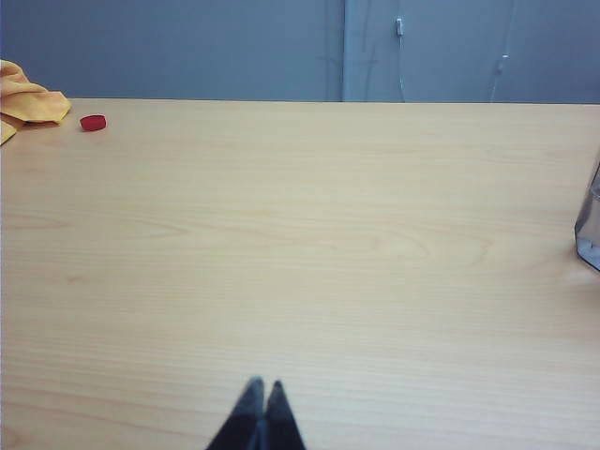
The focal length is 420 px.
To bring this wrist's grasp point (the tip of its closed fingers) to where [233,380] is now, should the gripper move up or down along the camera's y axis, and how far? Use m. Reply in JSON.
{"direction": "down", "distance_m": 0.054}

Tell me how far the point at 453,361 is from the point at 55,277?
0.299 meters

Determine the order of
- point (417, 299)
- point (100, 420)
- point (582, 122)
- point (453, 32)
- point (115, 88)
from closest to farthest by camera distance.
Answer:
point (100, 420)
point (417, 299)
point (582, 122)
point (453, 32)
point (115, 88)

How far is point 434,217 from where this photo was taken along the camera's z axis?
0.396m

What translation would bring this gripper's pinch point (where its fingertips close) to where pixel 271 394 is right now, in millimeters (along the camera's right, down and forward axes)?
(-12, 59, 151)

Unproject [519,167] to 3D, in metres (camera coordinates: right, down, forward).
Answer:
(0.237, -0.066, 0.479)

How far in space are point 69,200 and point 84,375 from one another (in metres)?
0.240

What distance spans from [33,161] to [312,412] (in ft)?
1.562

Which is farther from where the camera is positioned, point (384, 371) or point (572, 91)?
point (572, 91)

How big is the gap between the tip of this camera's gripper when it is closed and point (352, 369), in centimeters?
17.4

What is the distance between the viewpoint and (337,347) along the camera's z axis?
27.3 centimetres

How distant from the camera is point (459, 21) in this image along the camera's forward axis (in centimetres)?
164.6

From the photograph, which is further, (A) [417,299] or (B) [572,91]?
(B) [572,91]

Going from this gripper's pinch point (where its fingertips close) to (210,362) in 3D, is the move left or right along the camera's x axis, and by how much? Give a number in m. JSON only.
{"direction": "left", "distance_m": 0.051}

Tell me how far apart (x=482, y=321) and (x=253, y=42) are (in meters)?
1.684

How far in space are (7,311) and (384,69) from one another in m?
1.696

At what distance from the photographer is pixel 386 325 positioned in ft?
0.942

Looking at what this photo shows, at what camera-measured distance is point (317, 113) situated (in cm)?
64.5

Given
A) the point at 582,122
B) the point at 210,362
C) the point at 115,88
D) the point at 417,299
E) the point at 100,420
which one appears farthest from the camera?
the point at 115,88

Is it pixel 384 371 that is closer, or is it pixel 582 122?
pixel 384 371

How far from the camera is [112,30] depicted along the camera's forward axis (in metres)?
1.716

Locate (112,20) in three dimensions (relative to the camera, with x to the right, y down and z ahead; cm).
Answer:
(-77.7, -81.8, 169.6)

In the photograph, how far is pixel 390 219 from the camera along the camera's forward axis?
1.295ft

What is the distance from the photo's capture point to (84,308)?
12.06 inches

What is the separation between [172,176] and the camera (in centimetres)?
48.0

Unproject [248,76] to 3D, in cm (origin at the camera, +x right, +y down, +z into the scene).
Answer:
(-24.8, -63.1, 179.5)

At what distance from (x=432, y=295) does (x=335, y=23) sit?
1.611m
